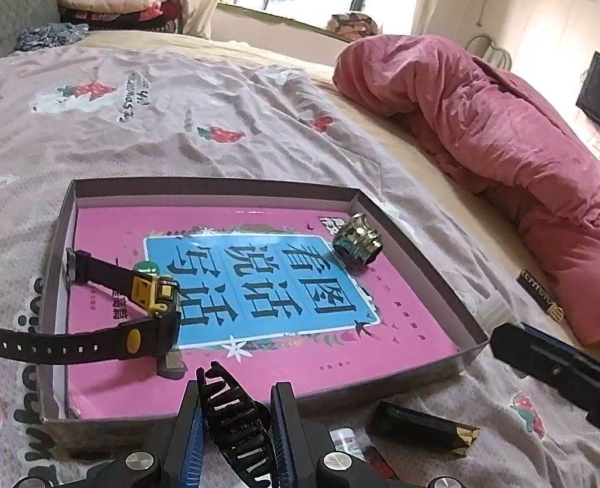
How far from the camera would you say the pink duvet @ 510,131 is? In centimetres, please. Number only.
62.4
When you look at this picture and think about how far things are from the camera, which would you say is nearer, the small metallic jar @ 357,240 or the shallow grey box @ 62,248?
shallow grey box
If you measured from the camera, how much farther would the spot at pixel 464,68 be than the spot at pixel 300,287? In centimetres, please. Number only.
49.1
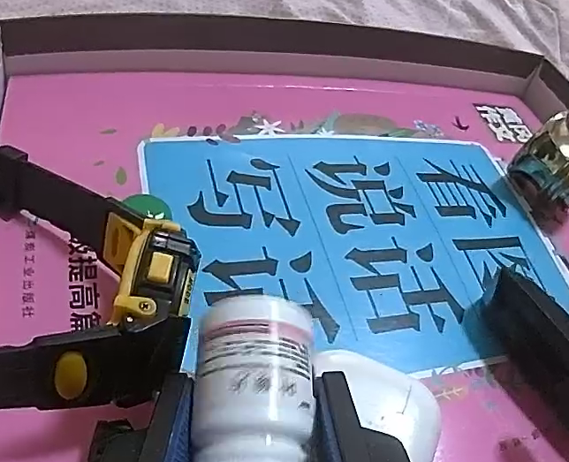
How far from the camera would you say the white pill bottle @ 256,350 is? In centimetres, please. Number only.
10.4
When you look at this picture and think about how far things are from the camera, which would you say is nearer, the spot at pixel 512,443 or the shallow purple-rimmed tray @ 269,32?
spot at pixel 512,443
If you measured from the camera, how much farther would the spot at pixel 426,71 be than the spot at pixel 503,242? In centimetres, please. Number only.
6.5
